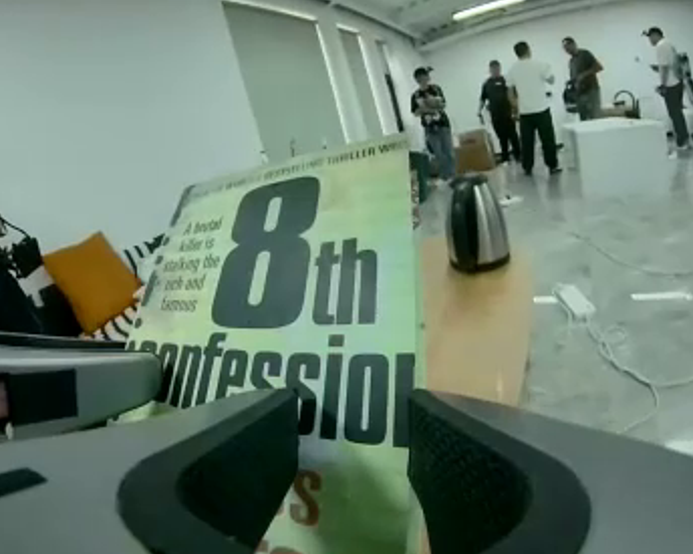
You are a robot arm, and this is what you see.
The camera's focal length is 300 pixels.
For point (283, 146) versus point (462, 101), the deeper object is point (462, 101).
The depth of point (91, 192) is 1.41 metres.
Measured from the camera, point (214, 57) is 1.95 metres away.
The range offset of point (595, 176) beyond point (133, 301) is 0.67 metres.
